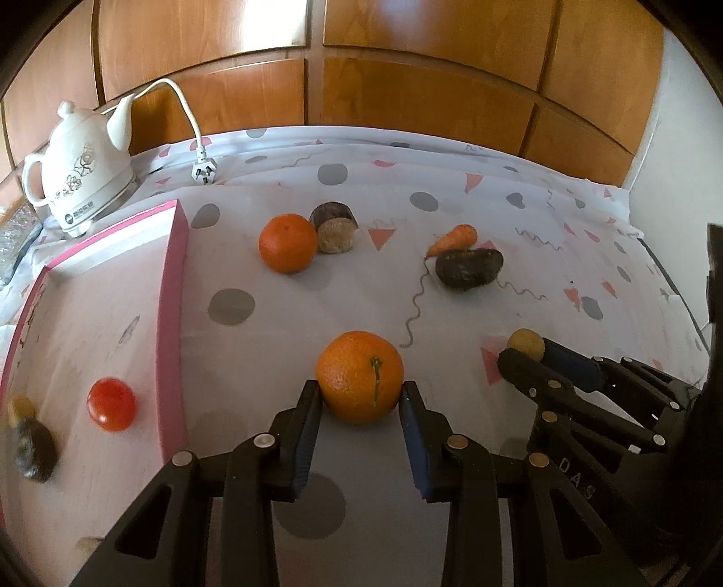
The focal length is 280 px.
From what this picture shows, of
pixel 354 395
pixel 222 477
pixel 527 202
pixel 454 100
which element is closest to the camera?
pixel 222 477

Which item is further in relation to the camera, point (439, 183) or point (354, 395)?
point (439, 183)

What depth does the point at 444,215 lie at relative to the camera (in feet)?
0.834

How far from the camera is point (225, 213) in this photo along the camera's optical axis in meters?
0.216

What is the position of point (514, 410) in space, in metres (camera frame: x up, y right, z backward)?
(-0.054, 0.088, -0.132)

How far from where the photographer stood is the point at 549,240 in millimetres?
258

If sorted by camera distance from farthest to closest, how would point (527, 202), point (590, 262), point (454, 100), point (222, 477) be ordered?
point (454, 100)
point (527, 202)
point (590, 262)
point (222, 477)

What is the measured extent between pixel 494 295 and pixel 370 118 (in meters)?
0.337

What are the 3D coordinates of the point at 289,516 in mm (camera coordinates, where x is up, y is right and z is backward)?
(-85, -29, -92)

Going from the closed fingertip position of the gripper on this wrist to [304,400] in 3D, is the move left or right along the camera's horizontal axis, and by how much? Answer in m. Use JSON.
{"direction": "left", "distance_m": 0.020}

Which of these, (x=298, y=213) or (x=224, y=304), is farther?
(x=298, y=213)

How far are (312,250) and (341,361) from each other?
90 mm

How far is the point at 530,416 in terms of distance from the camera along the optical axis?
129mm

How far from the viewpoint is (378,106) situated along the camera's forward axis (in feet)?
1.094

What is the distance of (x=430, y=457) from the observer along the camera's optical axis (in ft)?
0.236

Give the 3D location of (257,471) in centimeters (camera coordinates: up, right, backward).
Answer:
(-4.3, -2.8, -6.4)

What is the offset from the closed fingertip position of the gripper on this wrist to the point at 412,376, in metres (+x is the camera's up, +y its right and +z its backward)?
(0.002, 0.029, -0.012)

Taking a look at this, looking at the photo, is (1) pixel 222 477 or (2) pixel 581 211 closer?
(1) pixel 222 477

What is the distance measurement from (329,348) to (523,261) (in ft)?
0.689

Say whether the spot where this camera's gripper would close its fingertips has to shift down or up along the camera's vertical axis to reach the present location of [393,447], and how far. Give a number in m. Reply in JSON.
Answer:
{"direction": "down", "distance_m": 0.026}

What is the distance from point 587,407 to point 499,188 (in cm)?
29.4

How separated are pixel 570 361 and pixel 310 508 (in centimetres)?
15.9

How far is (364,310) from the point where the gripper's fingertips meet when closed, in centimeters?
5.3

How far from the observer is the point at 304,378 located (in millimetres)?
135

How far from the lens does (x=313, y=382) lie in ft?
0.376

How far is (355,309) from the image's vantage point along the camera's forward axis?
0.548 ft

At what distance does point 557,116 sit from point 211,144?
59.8cm
